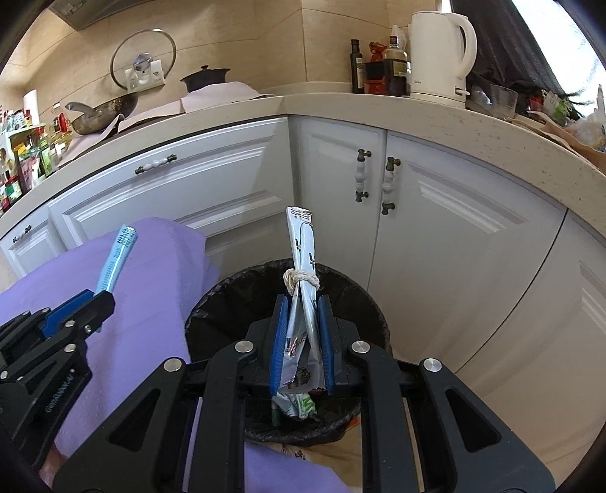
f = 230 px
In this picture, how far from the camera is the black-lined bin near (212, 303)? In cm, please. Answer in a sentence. The depth of the black-lined bin near (212, 303) is 33.0 centimeters.
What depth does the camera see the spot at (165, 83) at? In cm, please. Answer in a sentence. Looking through the camera, the spot at (165, 83) is about 75.5 centimeters away.
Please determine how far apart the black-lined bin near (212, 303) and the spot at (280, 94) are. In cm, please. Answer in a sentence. As the crow flies, the black-lined bin near (212, 303) to the spot at (280, 94) is 87.6 centimeters.
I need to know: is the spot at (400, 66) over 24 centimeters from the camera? yep
